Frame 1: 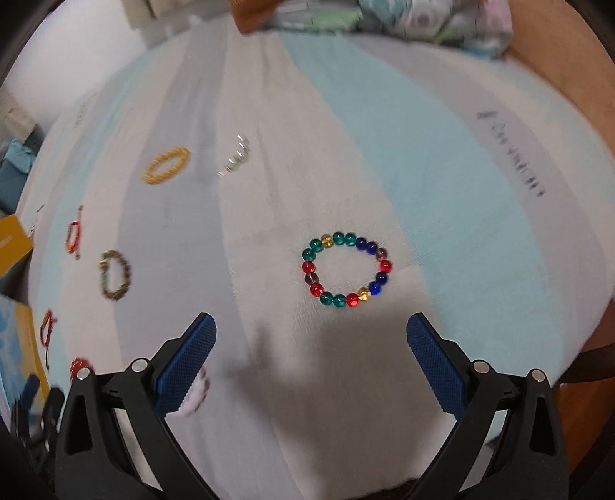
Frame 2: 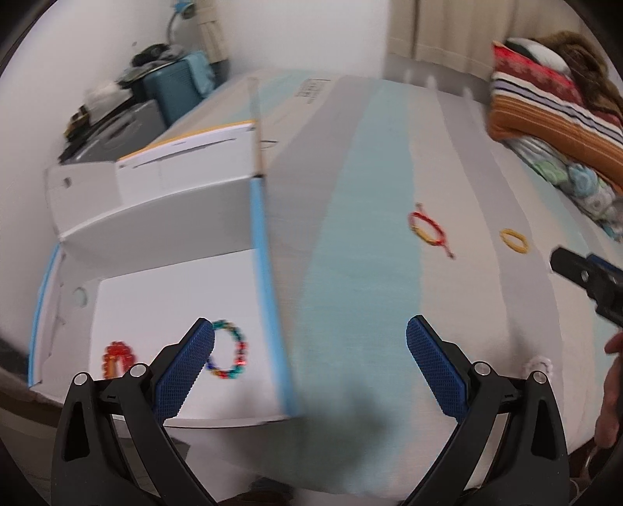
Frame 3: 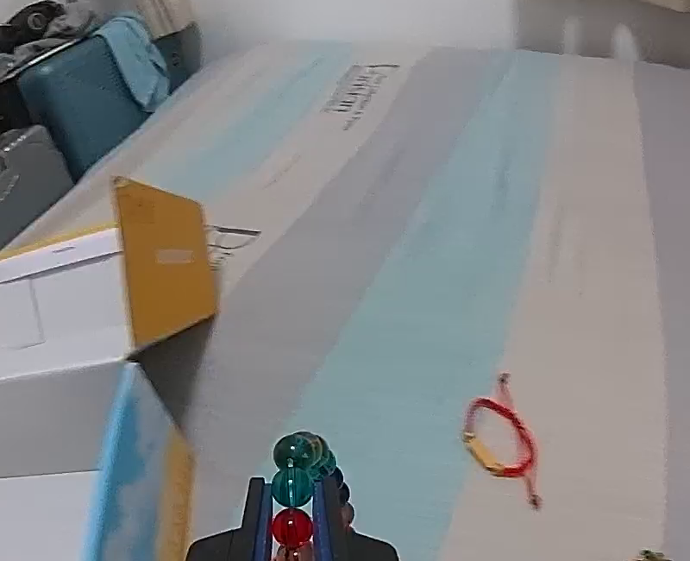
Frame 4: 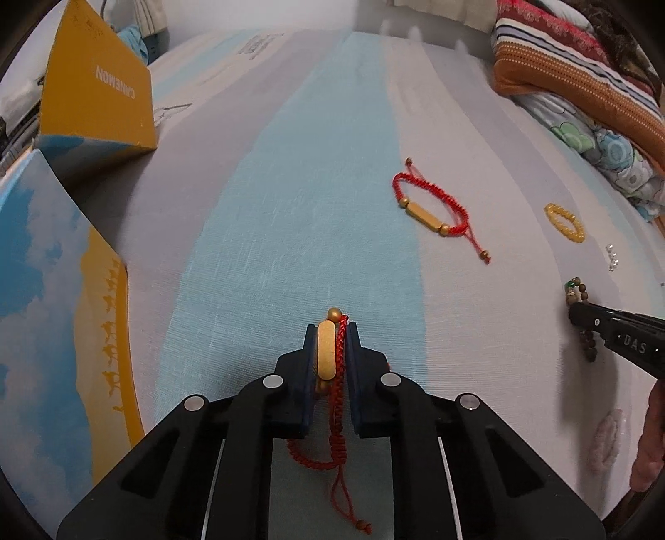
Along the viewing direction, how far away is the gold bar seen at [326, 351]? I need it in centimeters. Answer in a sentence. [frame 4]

The distance from the camera to the gold bar seen at [326, 351] is 10.8 cm.

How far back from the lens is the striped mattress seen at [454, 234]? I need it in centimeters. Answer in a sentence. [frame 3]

Along the camera's viewing axis, the striped mattress seen at [454, 234] is 60.4 cm out.

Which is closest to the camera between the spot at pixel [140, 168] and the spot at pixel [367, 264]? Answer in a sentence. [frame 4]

Looking at the spot at pixel [140, 168] and the spot at pixel [367, 264], the camera sits closer to the spot at pixel [367, 264].

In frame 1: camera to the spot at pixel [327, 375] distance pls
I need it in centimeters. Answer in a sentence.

The z-distance from the camera to the spot at pixel [327, 375] is 16.3 cm.

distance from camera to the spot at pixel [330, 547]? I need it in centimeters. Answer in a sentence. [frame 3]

The camera sees the spot at pixel [330, 547] at a depth of 8.5 cm.

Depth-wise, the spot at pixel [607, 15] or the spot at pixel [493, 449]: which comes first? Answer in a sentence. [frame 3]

Out of the spot at pixel [607, 15] and the spot at pixel [493, 449], closest to the camera is the spot at pixel [493, 449].

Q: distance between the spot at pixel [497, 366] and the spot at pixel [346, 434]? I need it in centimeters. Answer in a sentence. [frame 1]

In the real scene, the spot at pixel [497, 366] and the spot at pixel [346, 434] are separated by 14.3 cm, point to point.

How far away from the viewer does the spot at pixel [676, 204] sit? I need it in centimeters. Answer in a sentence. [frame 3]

From where the picture was taken, the spot at pixel [676, 204] is about 60.2 cm away.

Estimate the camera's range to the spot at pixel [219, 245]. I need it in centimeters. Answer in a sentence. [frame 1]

The z-distance from the camera to the spot at pixel [219, 245] is 21.0 cm.

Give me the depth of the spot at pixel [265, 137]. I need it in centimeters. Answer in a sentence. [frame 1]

Looking through the camera, the spot at pixel [265, 137] is about 25.6 cm away.

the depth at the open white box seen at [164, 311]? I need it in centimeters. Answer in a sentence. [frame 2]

The depth of the open white box seen at [164, 311] is 27.9 cm.

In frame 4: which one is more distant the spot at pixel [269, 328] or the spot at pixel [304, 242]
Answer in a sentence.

When the spot at pixel [269, 328] and the spot at pixel [304, 242] are compared by camera distance, the farther is the spot at pixel [304, 242].

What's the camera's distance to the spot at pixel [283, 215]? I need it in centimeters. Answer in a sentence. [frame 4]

The spot at pixel [283, 215] appears at a camera distance of 17.6 cm.

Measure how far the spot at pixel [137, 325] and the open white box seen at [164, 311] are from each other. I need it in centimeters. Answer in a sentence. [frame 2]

The 3D distance between the spot at pixel [137, 325] and the open white box seen at [164, 311] comes to 5.2 cm.

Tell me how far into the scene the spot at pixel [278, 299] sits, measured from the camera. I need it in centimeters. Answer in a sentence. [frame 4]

Relative to the camera, the spot at pixel [278, 299] sits at a depth of 14.2 cm.

